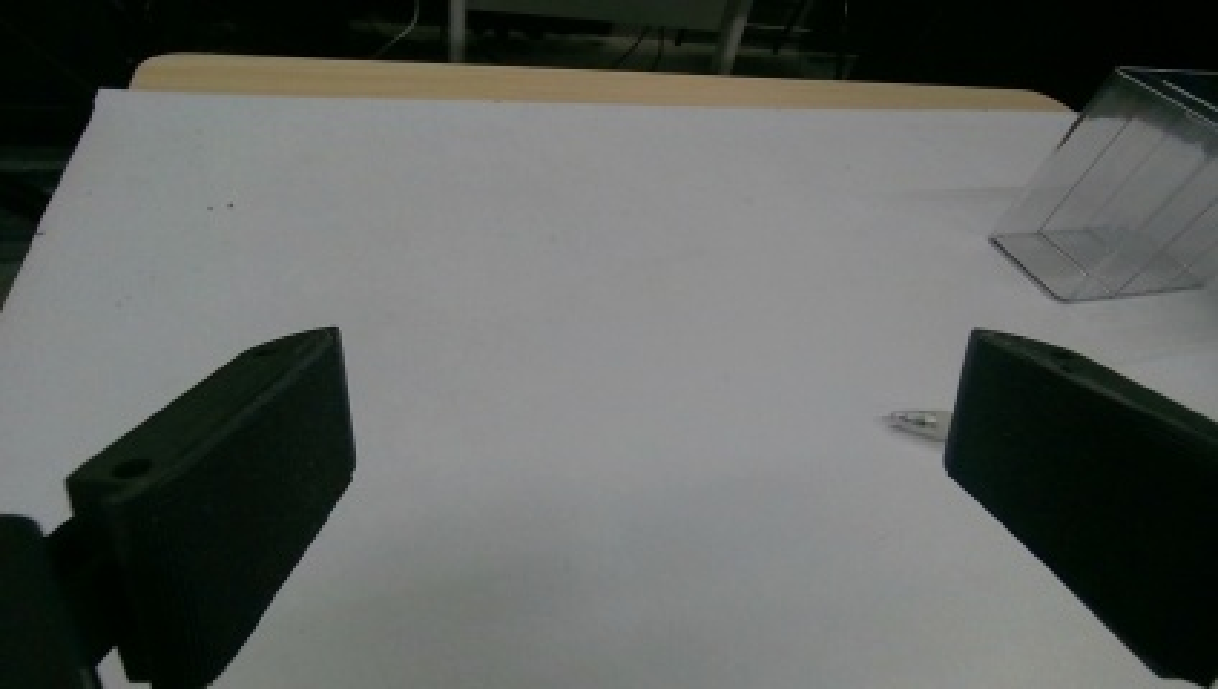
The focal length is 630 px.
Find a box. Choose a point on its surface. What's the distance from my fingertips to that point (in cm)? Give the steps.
Where the fingertips would meet: pixel (665, 355), depth ~ 11.2 cm
Box: pixel (1121, 185), depth ~ 29.9 cm
Forward = object depth - fingertip depth = 29.9 - 11.2 = 18.7 cm
Right of the fingertips ~ 23.8 cm
Down from the fingertips ~ -7.9 cm
Distance = sqrt(forward**2 + right**2 + down**2) = sqrt(18.7**2 + 23.8**2 + (-7.9)**2) = 31.3 cm
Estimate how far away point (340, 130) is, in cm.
32.7
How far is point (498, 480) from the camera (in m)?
0.200
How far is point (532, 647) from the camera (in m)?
0.167
